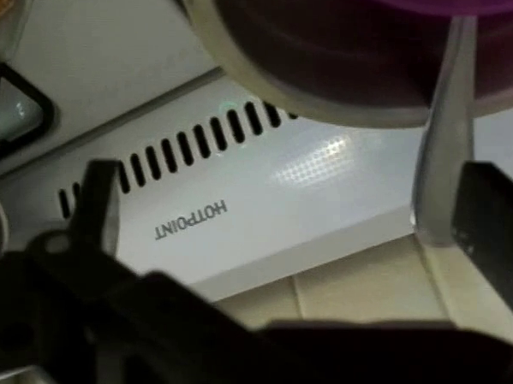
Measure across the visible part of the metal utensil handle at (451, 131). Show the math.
Real span ≈ 1.6 cm
Edges: (426, 126), (473, 136)
Span in the image = √((473 − 426)² + (136 − 126)²) = 48 px
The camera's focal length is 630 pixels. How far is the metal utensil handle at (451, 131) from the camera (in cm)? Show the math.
Distance = focal length × real span ÷ span in the image = 630 × 1.6 ÷ 48 = 21.0 cm
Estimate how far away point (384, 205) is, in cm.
30.4
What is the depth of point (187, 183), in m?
0.35
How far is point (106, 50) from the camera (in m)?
0.35
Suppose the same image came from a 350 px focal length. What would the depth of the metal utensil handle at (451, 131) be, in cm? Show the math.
Distance = focal length × real span ÷ span in the image = 350 × 1.6 ÷ 48 = 11.7 cm
